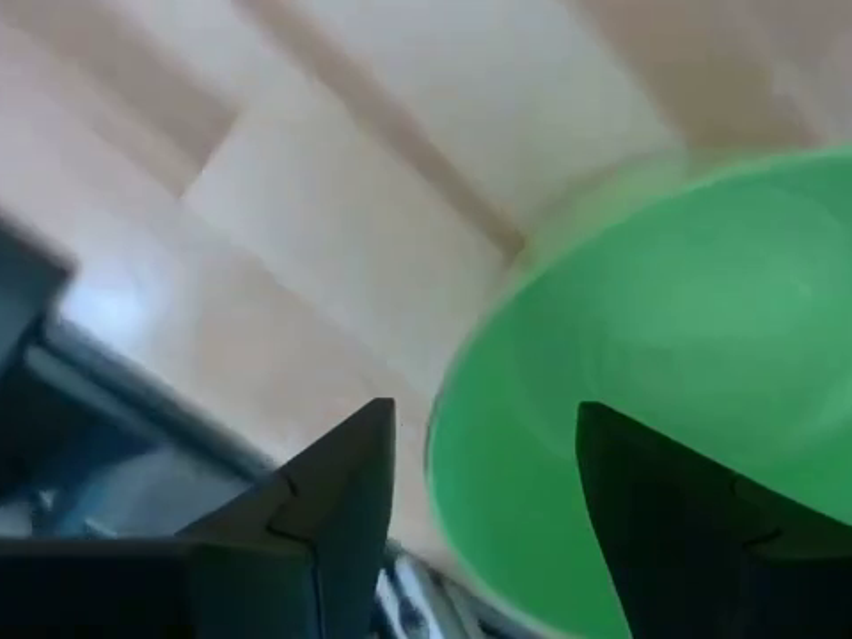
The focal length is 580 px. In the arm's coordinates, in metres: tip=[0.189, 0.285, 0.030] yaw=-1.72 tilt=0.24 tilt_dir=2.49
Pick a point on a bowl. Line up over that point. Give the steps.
Bowl: pixel (714, 371)
Spot straight below the gripper: (492, 342)
Offset right in the image ~ 0.054 m
Offset up in the image ~ -0.010 m
Image right, in the arm's axes = (cos(yaw), sin(yaw)) = (cos(-1.72), sin(-1.72)) = (-0.149, -0.989)
Image up, in the arm's axes = (-sin(yaw), cos(yaw)) = (0.989, -0.149)
Move = offset right * image right + offset up * image up = 0.054 * (-0.149, -0.989) + (-0.010) * (0.989, -0.149) = (-0.018, -0.052) m
Goal = tip + move = (0.189, 0.285) + (-0.018, -0.052) = (0.171, 0.233) m
Length of the move = sqrt((-0.018)**2 + (-0.052)**2) = 0.055 m
Lined up before the move (within 0.02 m)? 0.055 >= 0.02, so no
